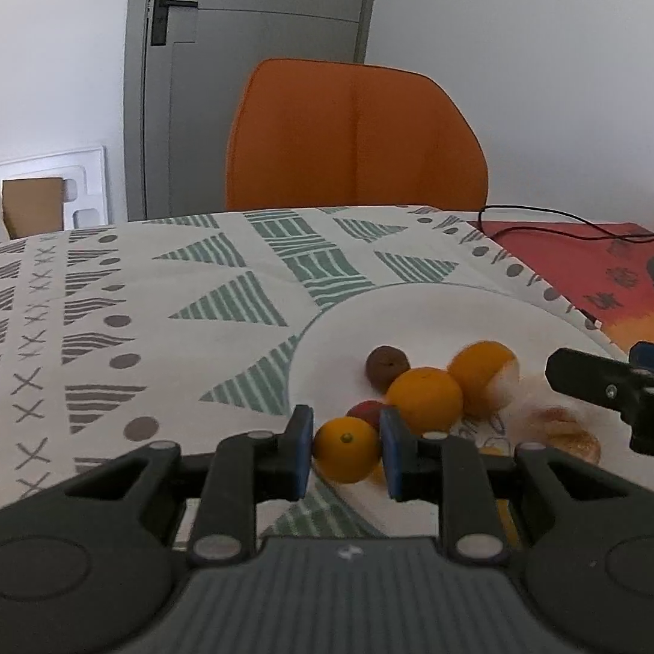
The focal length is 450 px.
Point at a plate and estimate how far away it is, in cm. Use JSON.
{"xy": [428, 319], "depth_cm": 28.5}
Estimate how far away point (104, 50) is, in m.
1.146
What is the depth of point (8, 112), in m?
1.085
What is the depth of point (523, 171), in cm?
101.0
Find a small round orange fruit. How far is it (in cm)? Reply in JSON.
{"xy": [345, 444], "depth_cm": 12.6}
